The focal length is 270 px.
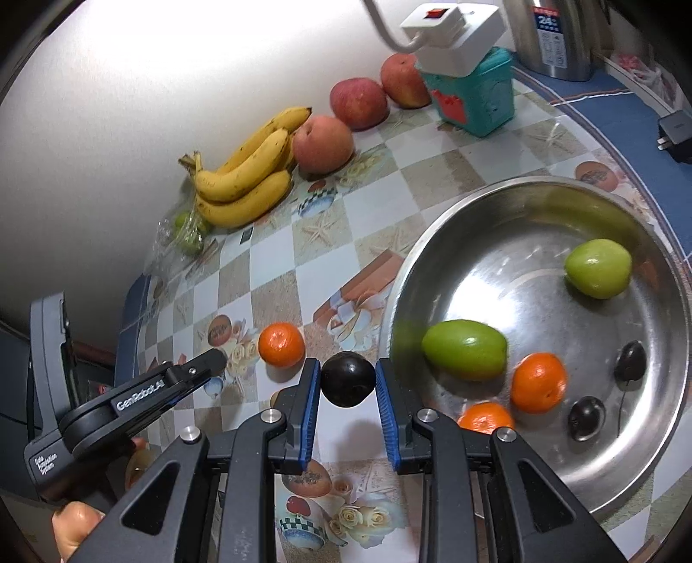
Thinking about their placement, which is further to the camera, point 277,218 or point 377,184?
point 277,218

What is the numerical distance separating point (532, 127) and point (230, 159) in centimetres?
39.0

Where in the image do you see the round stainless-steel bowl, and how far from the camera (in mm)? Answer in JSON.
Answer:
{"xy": [510, 208], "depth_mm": 159}

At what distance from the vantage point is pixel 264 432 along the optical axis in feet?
0.22

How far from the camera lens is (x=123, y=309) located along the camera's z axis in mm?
676

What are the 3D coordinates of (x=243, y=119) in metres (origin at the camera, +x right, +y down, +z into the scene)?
(-0.160, -0.283, 0.330)

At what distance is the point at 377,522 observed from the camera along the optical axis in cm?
14.8

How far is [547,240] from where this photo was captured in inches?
6.06

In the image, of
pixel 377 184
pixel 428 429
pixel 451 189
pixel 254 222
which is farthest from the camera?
pixel 254 222

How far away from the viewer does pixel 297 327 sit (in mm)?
245

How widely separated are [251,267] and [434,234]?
219 millimetres

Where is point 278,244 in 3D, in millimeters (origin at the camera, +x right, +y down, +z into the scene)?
(-76, -61, 293)

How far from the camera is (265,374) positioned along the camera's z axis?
9.73 inches

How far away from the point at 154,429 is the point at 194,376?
344mm

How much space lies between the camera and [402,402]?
0.08 m

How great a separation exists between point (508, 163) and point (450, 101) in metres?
0.08

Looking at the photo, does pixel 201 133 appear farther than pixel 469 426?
Yes

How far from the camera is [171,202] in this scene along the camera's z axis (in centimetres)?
44.1
